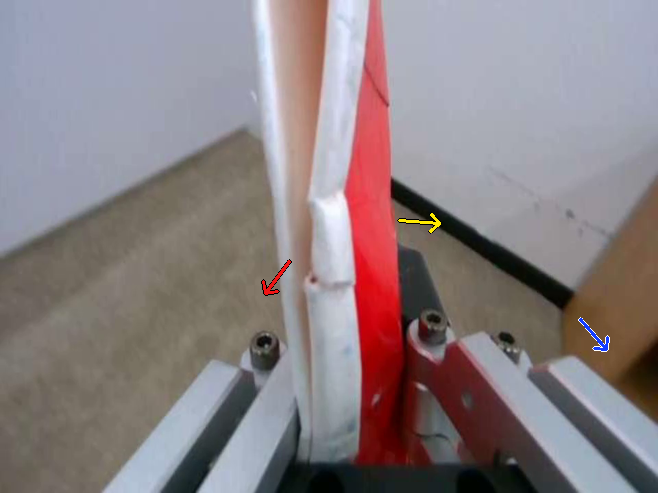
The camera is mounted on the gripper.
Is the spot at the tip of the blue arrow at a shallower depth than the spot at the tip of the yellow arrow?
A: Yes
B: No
A
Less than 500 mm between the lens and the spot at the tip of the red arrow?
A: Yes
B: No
B
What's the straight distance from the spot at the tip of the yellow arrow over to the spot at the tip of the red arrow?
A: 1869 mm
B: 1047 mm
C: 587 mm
C
